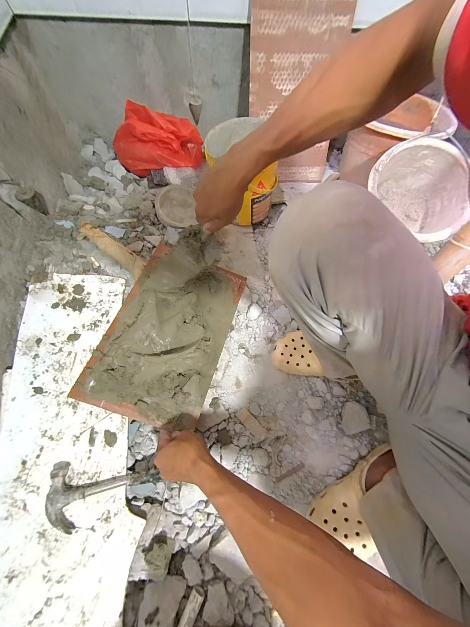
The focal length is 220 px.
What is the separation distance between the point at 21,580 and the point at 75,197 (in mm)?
842

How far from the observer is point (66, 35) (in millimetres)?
565

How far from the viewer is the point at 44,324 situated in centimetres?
46.0

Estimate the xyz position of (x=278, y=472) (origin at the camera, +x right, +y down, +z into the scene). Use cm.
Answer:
(9.7, 35.1, 48.3)

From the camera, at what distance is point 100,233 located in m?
0.563

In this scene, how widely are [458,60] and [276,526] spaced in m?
0.452

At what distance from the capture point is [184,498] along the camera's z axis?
419 millimetres

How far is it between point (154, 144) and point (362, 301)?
2.638ft

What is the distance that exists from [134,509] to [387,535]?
41.8 centimetres

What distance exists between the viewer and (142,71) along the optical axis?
0.642 meters

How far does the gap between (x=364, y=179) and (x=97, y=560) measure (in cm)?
110.8

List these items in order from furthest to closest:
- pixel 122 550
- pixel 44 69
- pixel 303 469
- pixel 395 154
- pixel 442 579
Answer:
pixel 44 69
pixel 395 154
pixel 303 469
pixel 122 550
pixel 442 579

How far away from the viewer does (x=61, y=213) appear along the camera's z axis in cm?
59.0

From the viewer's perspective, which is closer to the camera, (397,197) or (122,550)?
(122,550)

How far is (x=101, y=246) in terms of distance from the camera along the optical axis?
558 millimetres

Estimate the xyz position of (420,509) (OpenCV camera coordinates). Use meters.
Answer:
(0.246, 0.260, 0.288)

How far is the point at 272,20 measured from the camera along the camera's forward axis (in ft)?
1.761

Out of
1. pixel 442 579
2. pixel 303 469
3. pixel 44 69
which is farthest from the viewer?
pixel 44 69

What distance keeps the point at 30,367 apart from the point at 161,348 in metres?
0.250

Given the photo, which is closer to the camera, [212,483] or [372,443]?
[212,483]

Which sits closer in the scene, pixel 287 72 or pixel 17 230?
pixel 17 230

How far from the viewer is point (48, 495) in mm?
359

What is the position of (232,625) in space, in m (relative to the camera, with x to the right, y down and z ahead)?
(-0.005, 0.543, 0.380)
